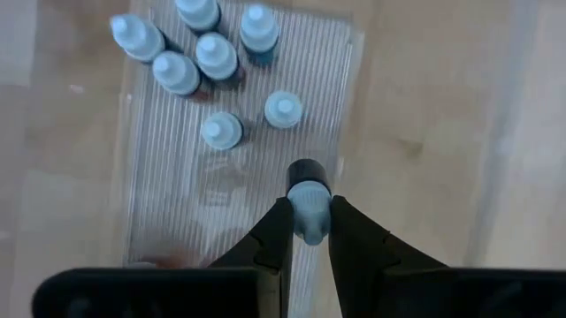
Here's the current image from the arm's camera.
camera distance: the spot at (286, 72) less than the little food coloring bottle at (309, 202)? no
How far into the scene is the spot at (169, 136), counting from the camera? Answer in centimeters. 16.3 cm
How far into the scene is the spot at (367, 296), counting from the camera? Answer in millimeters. 65 mm
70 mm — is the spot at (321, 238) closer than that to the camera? no
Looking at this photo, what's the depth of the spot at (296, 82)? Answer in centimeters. 16.1 cm
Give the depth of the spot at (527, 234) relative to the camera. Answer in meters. 0.173 m
